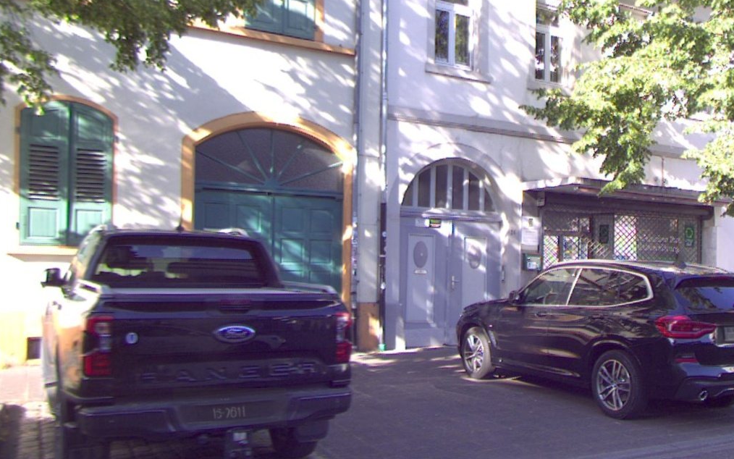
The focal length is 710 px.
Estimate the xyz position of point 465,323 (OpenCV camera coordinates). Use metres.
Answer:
(1.44, 1.31, 10.20)

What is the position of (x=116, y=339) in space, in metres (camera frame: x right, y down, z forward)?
(-1.49, 0.64, 4.47)

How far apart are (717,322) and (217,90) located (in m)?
8.48

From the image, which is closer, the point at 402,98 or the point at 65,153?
the point at 65,153

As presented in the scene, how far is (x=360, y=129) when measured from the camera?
42.8 ft

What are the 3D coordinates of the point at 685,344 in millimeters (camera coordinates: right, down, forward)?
(3211, 1104, 6824)

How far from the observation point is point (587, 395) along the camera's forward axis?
8.35m

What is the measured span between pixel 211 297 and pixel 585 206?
12750mm

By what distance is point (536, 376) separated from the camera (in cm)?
953

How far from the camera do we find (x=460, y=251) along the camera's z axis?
14251 mm

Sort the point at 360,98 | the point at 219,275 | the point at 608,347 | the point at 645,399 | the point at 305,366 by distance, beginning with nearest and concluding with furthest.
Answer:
1. the point at 305,366
2. the point at 219,275
3. the point at 608,347
4. the point at 645,399
5. the point at 360,98

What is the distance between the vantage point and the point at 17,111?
1094 cm

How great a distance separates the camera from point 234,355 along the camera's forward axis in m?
4.72

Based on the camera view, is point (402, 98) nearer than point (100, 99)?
No

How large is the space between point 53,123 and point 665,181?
11.2 meters

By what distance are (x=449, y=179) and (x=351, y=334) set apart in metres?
11.6

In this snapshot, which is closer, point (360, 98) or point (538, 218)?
point (360, 98)

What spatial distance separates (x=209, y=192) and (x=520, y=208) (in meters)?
6.15

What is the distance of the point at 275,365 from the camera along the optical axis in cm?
483

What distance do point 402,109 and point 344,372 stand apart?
8.95 meters

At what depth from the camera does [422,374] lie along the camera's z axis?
32.1ft

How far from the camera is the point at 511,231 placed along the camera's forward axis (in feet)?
47.1

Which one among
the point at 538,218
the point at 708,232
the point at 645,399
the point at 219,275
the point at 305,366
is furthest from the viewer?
the point at 708,232
